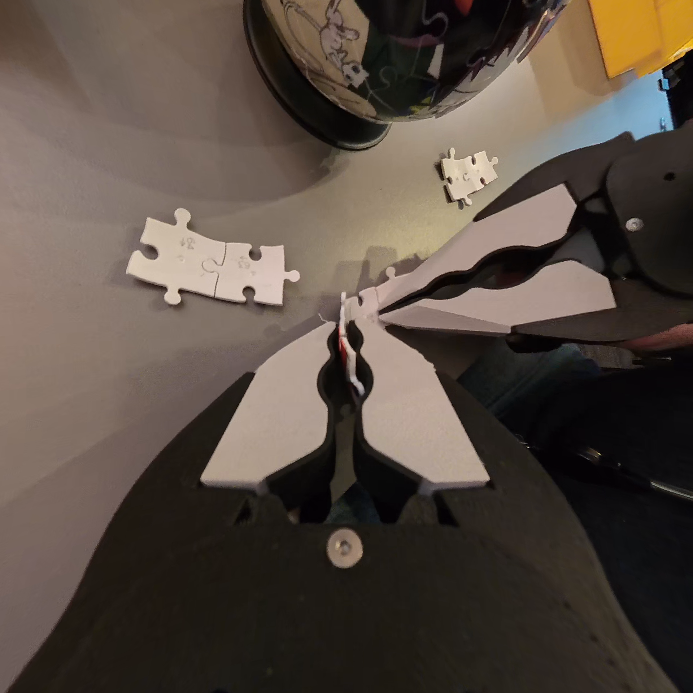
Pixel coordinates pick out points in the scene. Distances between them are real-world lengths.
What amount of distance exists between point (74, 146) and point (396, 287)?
146mm

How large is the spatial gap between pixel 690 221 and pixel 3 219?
253 millimetres

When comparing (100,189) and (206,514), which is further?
(100,189)

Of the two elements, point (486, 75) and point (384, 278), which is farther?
point (384, 278)

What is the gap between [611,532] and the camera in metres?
0.164

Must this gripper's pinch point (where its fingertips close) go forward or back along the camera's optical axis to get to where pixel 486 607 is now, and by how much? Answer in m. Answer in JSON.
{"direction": "back", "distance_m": 0.100}

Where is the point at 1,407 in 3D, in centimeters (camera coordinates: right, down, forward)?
(-11.0, 1.9, 9.3)

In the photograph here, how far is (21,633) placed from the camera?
0.093 metres

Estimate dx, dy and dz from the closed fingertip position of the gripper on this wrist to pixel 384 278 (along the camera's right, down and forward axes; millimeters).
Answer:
(23, -31, 35)

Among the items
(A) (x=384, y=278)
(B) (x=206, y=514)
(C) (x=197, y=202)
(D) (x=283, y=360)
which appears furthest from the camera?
(A) (x=384, y=278)

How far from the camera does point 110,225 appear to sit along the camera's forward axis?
0.110 metres

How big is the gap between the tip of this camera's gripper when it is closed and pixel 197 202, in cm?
8.5

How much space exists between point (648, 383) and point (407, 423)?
0.839 feet

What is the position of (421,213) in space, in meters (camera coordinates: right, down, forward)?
(0.051, -0.091, 0.197)

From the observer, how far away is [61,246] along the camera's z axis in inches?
4.04

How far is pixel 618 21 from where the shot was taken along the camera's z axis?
0.364 meters

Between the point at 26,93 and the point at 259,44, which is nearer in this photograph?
the point at 26,93

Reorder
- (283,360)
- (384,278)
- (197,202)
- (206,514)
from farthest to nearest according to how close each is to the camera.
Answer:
(384,278) > (197,202) > (283,360) > (206,514)

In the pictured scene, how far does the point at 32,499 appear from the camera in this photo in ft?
0.314

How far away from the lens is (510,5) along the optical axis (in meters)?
0.089

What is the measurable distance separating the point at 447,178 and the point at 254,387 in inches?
8.30

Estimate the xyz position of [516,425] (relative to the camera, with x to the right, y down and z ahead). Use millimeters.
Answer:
(153, 71, 262)

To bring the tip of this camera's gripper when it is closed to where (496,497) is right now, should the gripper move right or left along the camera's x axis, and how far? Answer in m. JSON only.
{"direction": "right", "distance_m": 0.031}

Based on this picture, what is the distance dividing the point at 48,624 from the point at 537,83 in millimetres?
500

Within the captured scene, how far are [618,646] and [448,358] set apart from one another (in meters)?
0.169

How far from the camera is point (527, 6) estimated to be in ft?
0.300

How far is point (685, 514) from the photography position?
154 millimetres
